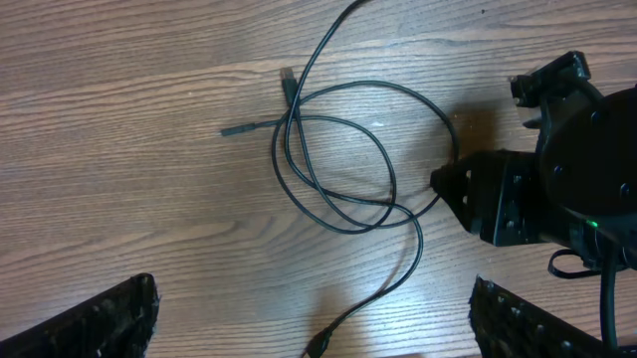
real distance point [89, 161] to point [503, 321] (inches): 15.6
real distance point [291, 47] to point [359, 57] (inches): 2.7
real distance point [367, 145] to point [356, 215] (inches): 3.0
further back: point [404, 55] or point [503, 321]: point [404, 55]
